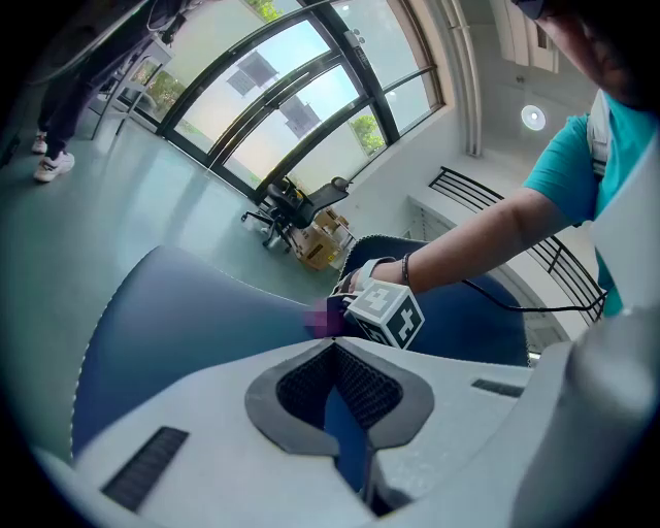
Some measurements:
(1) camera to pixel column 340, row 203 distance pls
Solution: It's about 263.3 cm away.
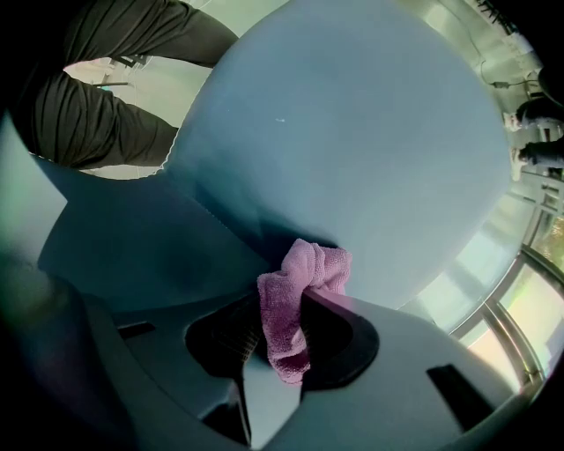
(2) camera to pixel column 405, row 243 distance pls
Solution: It's about 10.3 cm away.
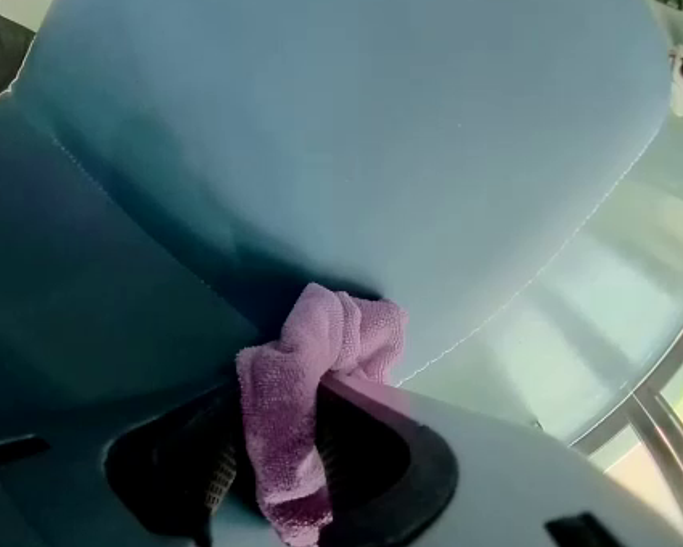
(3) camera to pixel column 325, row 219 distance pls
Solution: It's about 11.1 cm away.
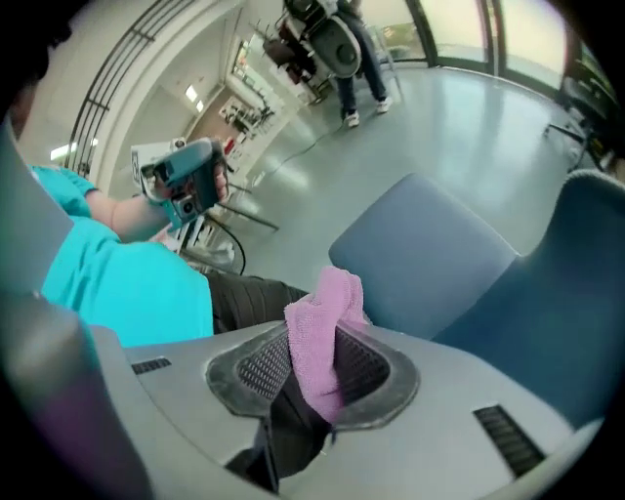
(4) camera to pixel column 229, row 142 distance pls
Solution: It's about 348.9 cm away.
